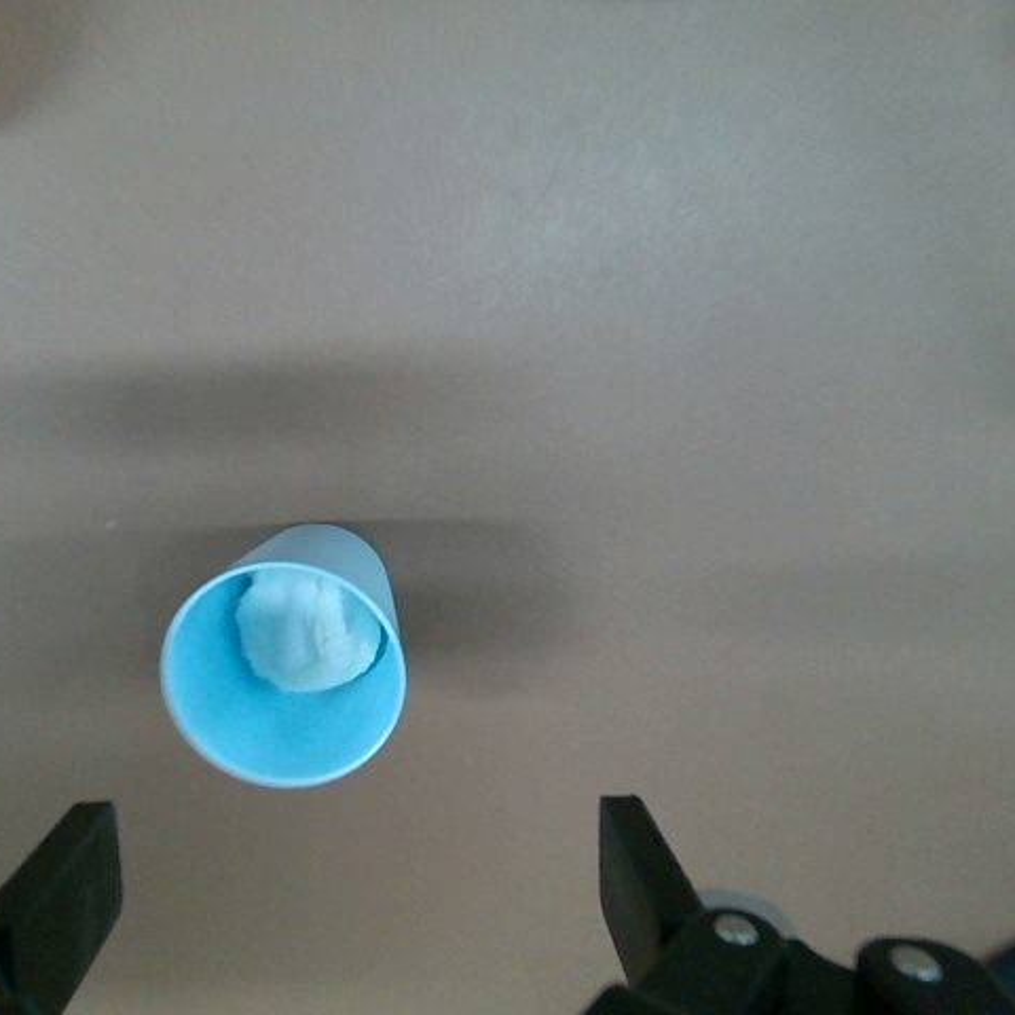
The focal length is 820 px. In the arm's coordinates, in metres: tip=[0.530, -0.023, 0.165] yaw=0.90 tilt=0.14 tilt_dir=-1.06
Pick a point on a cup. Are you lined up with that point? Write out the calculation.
Cup: at (275, 739)
Going straight down, the gripper lands at: (396, 616)
Error right in the image ≈ -0.043 m
Error up in the image ≈ -0.047 m
Image right, in the arm's axes = (cos(yaw), sin(yaw)) = (cos(0.90), sin(0.90)) = (0.622, 0.783)
Image up, in the arm's axes = (-sin(yaw), cos(yaw)) = (-0.783, 0.622)
Move = error right × image right + error up × image up = -0.043 × (0.622, 0.783) + (-0.047) × (-0.783, 0.622) = (0.010, -0.063) m
Target = tip + move = (0.530, -0.023) + (0.010, -0.063) = (0.540, -0.086) m
Distance to move = √(0.010² + (-0.063)²) = 0.064 m
Lined up (within 0.02 m)? 0.064 ≥ 0.02, so no
